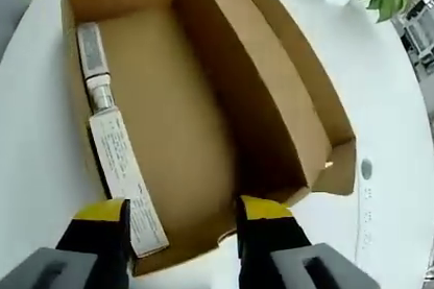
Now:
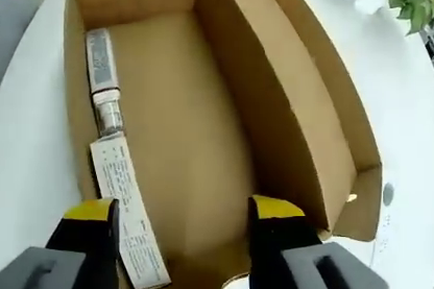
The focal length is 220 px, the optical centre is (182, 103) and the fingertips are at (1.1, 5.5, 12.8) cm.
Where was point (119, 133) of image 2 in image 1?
[114, 107]
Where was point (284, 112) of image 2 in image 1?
[260, 93]
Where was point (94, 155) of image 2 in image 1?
[93, 129]
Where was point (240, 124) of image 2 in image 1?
[220, 104]
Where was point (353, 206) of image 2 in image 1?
[329, 170]
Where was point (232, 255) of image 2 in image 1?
[222, 217]
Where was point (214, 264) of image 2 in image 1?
[207, 226]
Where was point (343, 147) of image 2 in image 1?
[316, 122]
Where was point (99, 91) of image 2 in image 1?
[92, 76]
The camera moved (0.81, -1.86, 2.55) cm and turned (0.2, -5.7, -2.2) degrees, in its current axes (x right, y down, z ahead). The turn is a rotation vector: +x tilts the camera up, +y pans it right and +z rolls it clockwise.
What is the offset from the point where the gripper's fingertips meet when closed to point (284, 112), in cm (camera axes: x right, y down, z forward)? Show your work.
Match in image 1: (260, 93)
Lens distortion: too large to triangulate
Depth by eye ≈ 15.8 cm
Right of the camera ≈ 7.9 cm
Down from the camera ≈ 0.6 cm
Offset = (right, down, depth) − fingertips = (7.9, 0.6, 15.8) − (1.1, 5.5, 12.8) = (6.8, -4.9, 3.0) cm
Would closing now pinch that exact spot? no
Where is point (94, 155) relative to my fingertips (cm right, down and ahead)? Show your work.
Match in image 1: (93, 129)
Lens distortion: too large to triangulate
Depth by eye ≈ 14.4 cm
Right of the camera ≈ -6.2 cm
Down from the camera ≈ 3.7 cm
Offset = (right, down, depth) − fingertips = (-6.2, 3.7, 14.4) − (1.1, 5.5, 12.8) = (-7.3, -1.8, 1.6) cm
Would closing now pinch that exact spot? no
